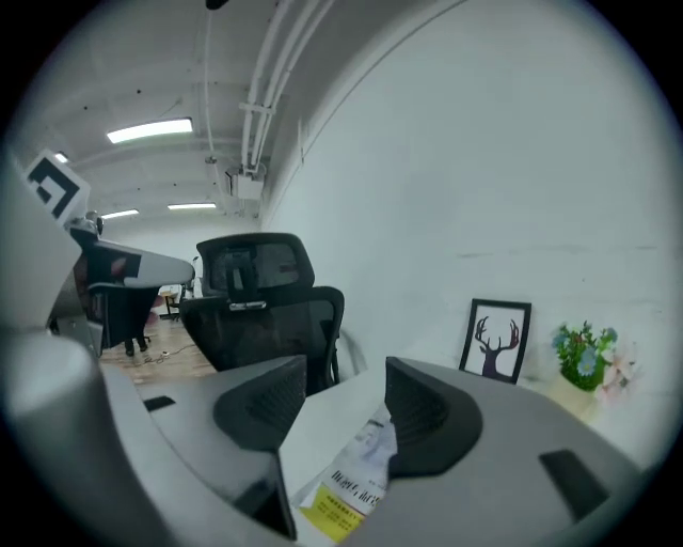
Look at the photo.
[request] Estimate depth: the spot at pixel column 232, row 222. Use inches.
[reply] 187.1
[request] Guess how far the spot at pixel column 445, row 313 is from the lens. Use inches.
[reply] 17.1
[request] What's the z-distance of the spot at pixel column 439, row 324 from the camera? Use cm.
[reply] 45.2
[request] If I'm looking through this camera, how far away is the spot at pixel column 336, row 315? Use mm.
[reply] 507
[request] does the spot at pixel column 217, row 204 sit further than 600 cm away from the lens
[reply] No.
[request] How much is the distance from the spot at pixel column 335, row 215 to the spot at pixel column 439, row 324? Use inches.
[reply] 31.8
